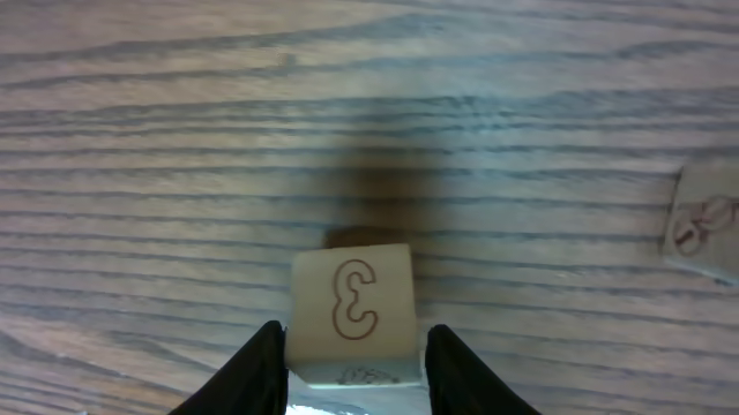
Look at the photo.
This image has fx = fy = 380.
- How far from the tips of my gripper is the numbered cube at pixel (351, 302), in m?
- About 0.018 meters
